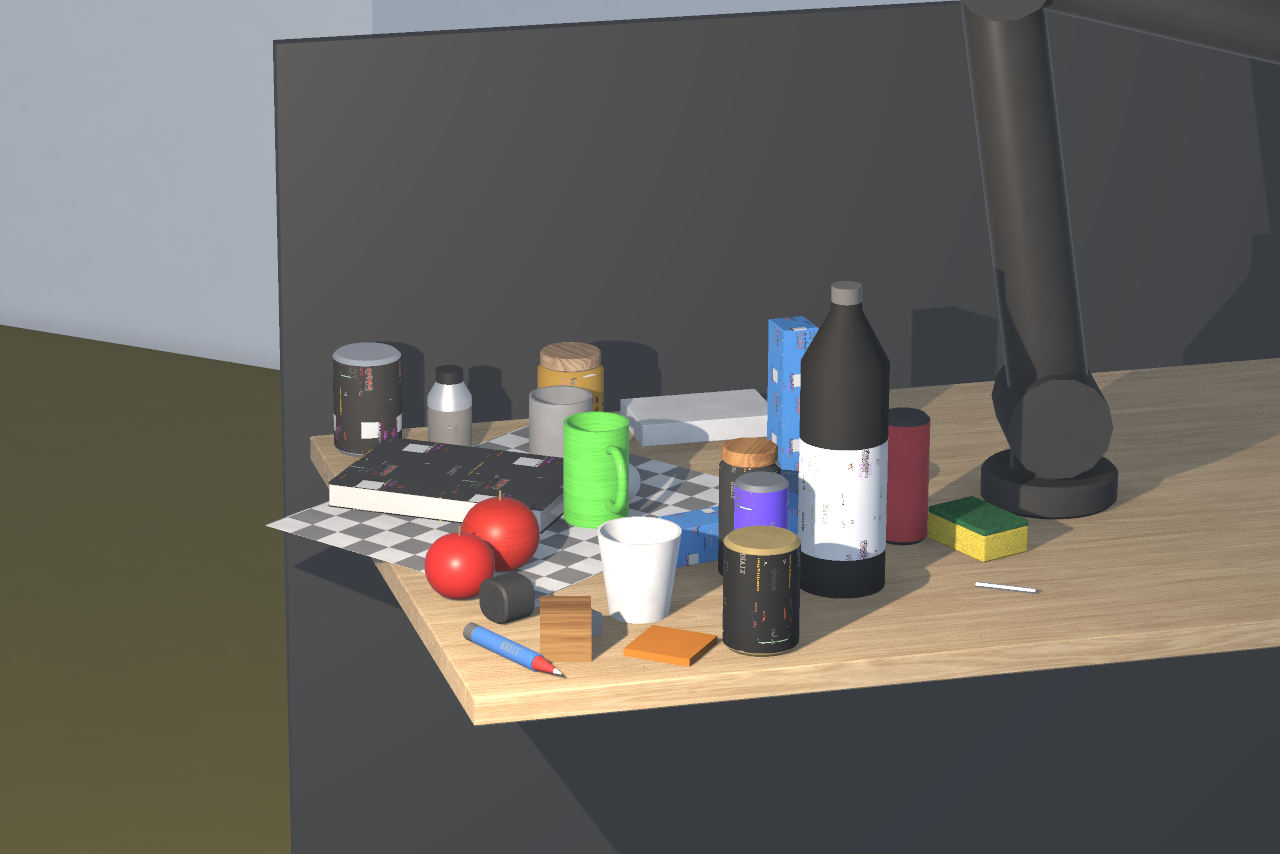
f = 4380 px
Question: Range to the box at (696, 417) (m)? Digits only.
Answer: 4.81

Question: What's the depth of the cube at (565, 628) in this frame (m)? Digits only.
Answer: 4.17

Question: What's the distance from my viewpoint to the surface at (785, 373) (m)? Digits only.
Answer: 4.61

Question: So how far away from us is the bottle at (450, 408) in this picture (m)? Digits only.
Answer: 4.71

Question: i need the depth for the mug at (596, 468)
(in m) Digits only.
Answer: 4.52

